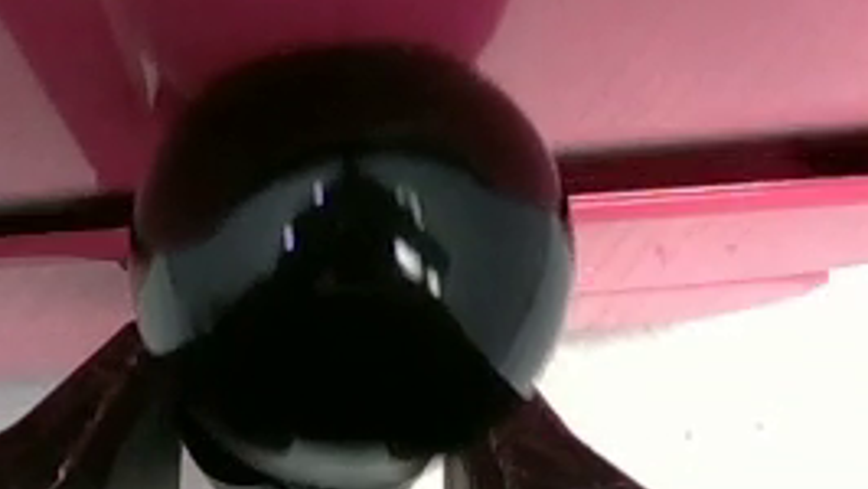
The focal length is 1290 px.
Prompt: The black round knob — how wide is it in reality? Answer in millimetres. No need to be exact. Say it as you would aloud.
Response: thirty-one millimetres

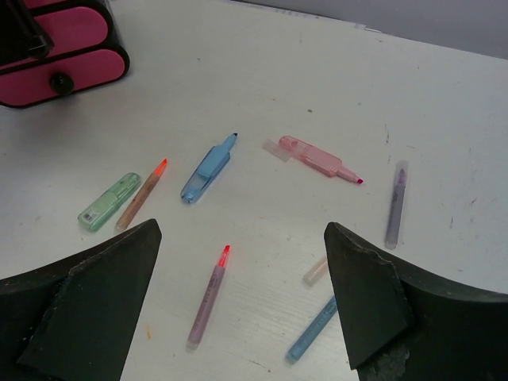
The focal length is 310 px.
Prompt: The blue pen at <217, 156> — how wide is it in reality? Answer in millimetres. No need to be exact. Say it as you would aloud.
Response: twenty-six millimetres

